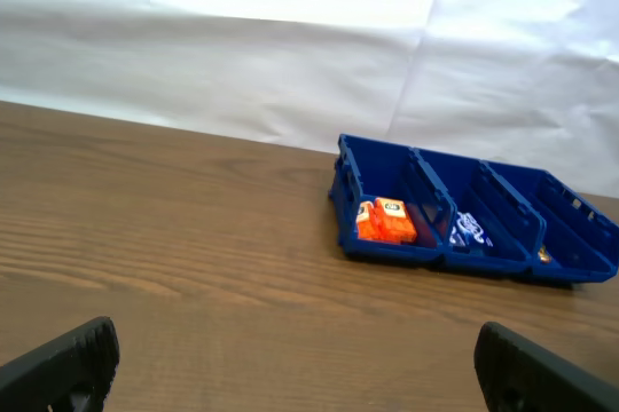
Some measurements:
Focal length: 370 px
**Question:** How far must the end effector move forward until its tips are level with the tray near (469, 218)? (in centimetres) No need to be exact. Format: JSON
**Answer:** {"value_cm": 34}

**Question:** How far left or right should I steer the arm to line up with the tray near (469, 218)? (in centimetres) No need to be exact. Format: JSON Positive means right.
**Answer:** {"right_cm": 20}

